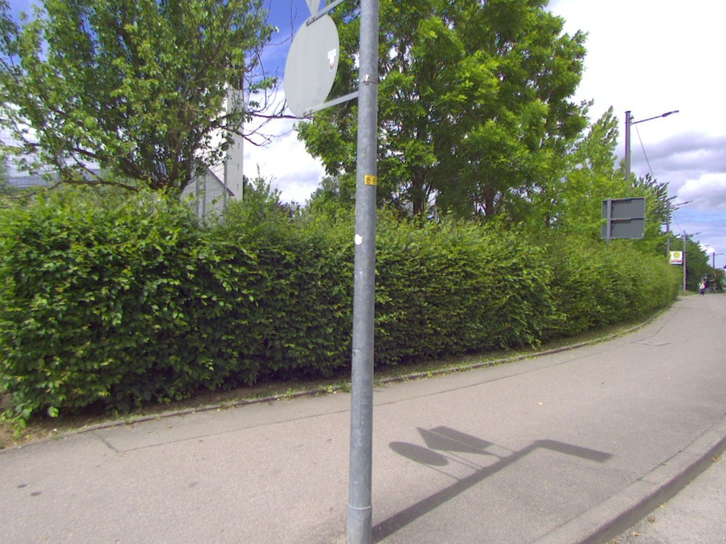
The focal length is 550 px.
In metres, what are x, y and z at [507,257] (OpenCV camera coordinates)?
(2.48, -0.24, 9.74)

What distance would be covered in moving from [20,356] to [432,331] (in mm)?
5340

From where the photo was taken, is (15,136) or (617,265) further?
(617,265)

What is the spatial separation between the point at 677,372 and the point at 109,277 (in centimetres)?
800

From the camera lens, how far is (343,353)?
7.02 meters

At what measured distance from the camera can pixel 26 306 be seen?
4419mm

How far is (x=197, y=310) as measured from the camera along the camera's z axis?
17.7 ft

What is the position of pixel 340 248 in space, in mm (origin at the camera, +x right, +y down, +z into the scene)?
(-288, -274, 6773)

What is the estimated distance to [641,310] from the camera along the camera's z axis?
19021 mm

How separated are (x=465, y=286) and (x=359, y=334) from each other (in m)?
2.33

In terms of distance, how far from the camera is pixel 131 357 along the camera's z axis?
19.1ft

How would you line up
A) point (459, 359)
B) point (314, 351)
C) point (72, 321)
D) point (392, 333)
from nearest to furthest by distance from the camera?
point (72, 321) < point (314, 351) < point (392, 333) < point (459, 359)

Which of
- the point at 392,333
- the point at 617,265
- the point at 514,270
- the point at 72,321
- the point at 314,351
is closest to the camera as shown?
the point at 72,321

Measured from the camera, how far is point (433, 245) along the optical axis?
8017 millimetres

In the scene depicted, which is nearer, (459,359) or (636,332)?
(459,359)

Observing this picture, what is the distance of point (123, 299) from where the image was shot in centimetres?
478

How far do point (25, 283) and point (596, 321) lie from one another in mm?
11654

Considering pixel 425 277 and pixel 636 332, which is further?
pixel 636 332

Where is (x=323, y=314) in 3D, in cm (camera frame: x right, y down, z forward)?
(-47, 49, 651)

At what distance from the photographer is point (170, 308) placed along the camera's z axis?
5113 millimetres

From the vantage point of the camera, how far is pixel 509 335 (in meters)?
9.90

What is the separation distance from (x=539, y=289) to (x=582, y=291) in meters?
2.22

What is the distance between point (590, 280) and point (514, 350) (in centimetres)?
379
